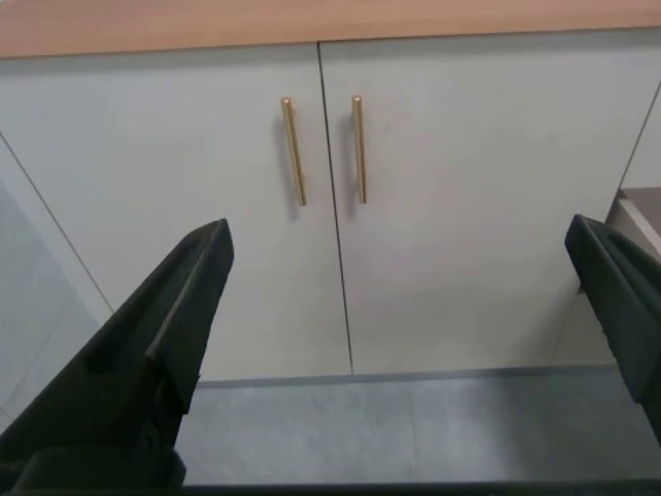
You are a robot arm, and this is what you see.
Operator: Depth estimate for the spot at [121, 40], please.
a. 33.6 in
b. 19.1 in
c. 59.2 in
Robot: b
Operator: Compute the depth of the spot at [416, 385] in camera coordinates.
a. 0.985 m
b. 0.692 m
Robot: a
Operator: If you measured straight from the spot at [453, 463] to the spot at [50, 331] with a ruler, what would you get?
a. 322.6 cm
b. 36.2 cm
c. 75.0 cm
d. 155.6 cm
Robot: c
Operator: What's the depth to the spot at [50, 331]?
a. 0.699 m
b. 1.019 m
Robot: a
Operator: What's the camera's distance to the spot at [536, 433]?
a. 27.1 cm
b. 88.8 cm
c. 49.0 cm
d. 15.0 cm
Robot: b
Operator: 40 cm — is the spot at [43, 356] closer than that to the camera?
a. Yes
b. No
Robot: b
